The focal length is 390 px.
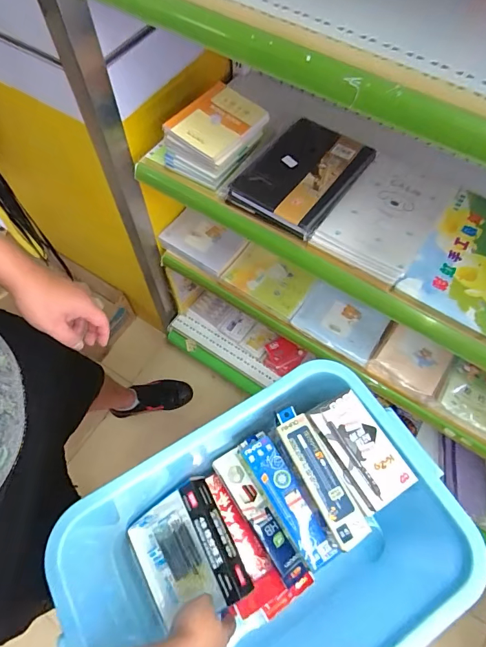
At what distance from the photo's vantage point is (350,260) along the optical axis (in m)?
0.58

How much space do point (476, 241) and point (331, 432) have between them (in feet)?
1.23

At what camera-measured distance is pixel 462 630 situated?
3.423 ft

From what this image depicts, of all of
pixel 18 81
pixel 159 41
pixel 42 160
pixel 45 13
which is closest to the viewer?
pixel 45 13

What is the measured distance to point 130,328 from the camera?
135.9 centimetres

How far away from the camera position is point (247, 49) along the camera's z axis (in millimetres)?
399

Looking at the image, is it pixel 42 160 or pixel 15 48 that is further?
pixel 42 160

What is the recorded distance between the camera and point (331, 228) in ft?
1.90

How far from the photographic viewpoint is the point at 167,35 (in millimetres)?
571

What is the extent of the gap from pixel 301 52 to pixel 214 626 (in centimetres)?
65.7

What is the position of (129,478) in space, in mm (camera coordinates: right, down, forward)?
(-148, 202, 511)

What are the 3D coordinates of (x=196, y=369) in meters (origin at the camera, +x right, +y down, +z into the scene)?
(-0.155, 0.155, 1.323)

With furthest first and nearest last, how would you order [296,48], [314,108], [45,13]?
[314,108]
[45,13]
[296,48]

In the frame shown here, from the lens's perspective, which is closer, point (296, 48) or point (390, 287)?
point (296, 48)

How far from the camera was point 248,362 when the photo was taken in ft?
3.82

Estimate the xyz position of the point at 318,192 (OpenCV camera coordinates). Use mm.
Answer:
(113, -196, 588)

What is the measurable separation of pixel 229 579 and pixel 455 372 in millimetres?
568

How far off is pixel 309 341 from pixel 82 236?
71.5 centimetres

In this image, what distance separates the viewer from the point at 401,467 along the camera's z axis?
20.38 inches

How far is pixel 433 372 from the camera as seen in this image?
30.85 inches

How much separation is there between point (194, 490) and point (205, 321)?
0.65m

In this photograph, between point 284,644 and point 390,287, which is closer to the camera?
point 390,287

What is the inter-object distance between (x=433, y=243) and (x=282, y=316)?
34.3 centimetres
